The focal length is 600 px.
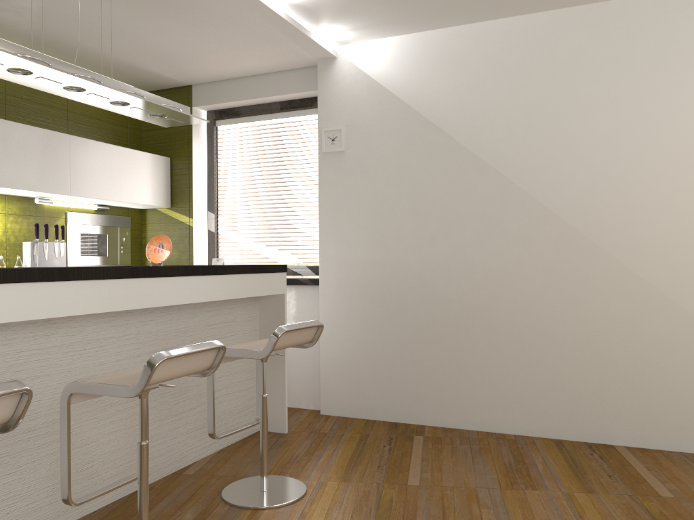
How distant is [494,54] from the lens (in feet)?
13.1

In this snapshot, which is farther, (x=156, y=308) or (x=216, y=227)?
(x=216, y=227)

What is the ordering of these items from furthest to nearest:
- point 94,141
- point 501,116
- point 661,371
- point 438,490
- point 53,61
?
1. point 94,141
2. point 501,116
3. point 661,371
4. point 438,490
5. point 53,61

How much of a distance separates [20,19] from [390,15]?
2.31 meters

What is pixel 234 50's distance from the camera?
429cm

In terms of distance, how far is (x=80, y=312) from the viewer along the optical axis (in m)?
2.47

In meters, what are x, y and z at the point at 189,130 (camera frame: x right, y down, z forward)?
(-1.35, -1.11, 5.14)

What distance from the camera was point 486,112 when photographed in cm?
402

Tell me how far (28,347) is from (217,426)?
1.46 m

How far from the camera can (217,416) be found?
3.67m

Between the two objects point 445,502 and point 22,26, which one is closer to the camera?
point 445,502

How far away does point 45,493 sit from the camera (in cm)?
255

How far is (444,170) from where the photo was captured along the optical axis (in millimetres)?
4134

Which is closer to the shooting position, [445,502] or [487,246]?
[445,502]

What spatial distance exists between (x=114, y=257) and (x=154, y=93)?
1.50m

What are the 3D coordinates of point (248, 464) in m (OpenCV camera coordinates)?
(-0.56, 1.16, 3.41)

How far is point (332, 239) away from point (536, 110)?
5.49 feet

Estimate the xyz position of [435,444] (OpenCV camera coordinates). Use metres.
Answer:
(0.55, 1.15, 3.76)

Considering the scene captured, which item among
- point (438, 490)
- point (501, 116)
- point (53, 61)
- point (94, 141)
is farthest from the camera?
point (94, 141)

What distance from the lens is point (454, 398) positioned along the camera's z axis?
13.5 feet

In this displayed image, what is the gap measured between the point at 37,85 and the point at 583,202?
312 cm

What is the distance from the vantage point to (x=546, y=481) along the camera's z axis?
3.12 metres

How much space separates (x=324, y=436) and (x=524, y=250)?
179 cm
